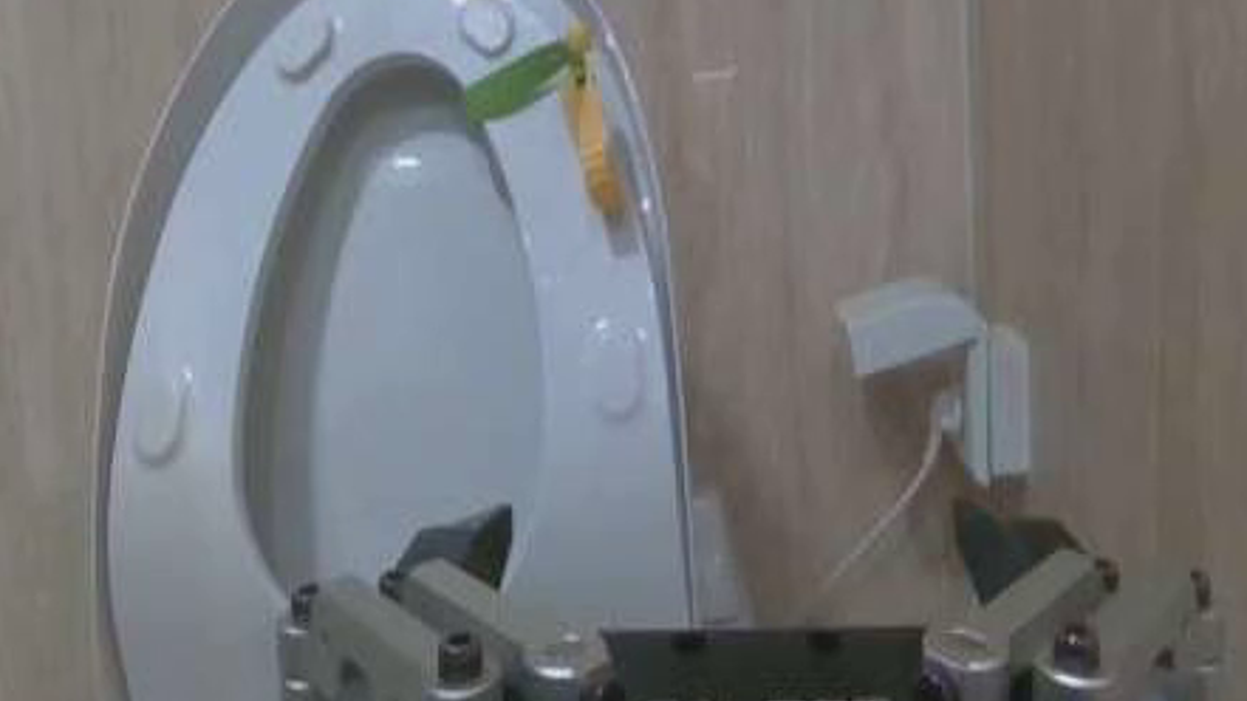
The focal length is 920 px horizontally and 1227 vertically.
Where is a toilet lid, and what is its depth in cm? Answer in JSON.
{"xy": [383, 329], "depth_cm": 65.4}
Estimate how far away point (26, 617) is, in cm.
95.1
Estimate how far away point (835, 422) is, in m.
0.955
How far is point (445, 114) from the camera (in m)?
0.658
